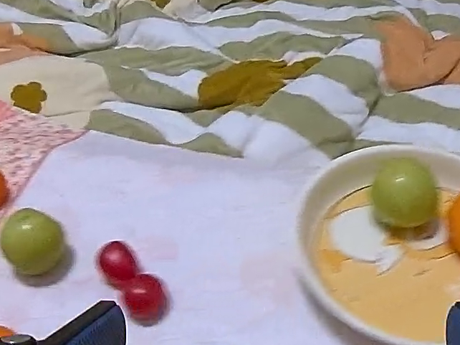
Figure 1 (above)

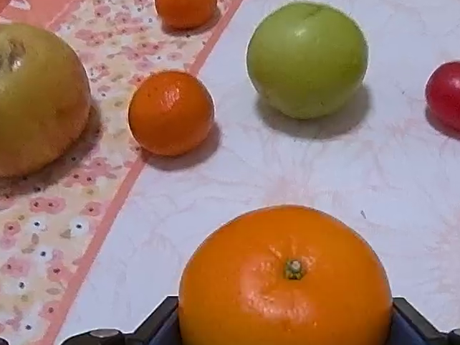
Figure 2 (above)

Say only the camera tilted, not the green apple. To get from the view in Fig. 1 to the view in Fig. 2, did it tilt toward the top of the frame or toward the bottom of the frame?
Toward the bottom of the frame.
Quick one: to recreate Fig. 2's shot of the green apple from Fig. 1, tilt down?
Yes.
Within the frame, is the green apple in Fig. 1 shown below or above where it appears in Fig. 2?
Below.
